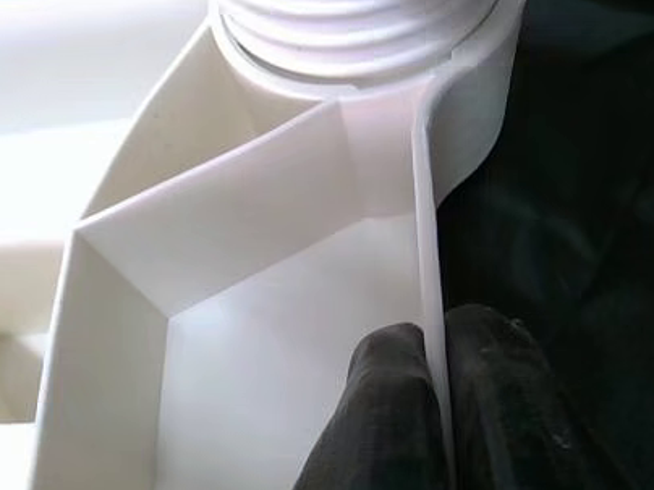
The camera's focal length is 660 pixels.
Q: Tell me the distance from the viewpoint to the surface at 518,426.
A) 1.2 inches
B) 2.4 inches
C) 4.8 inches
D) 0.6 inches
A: B
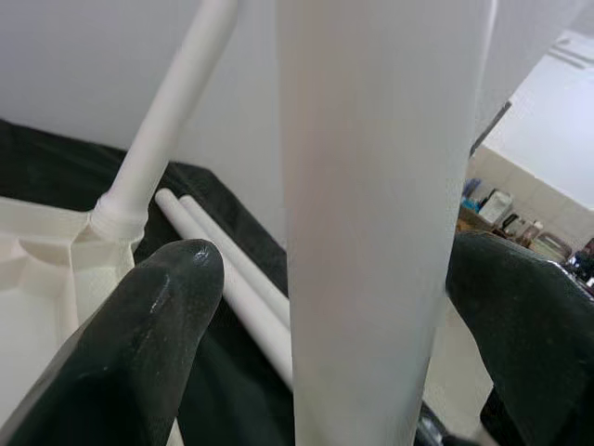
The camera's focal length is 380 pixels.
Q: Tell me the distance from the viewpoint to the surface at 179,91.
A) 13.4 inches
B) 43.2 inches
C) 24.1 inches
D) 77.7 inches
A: A
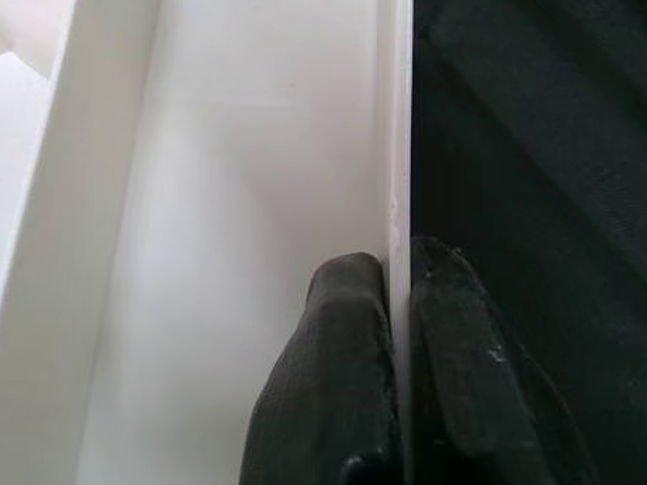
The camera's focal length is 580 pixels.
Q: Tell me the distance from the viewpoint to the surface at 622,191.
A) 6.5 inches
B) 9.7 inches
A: A
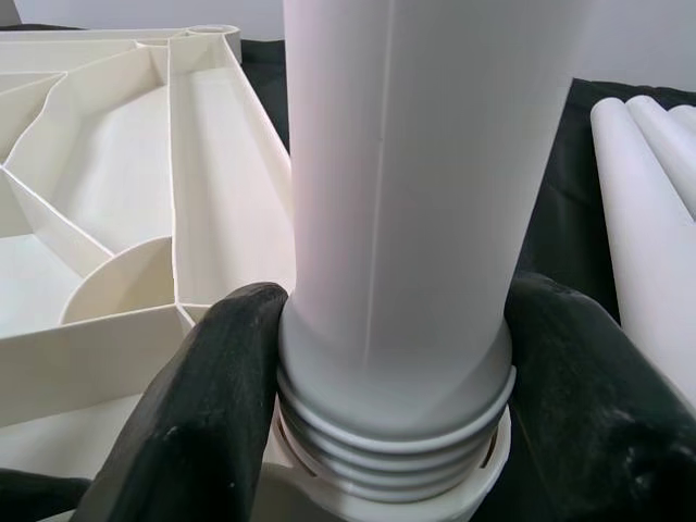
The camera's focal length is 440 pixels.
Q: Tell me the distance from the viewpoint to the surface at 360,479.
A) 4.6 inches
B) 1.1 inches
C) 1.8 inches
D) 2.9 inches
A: D
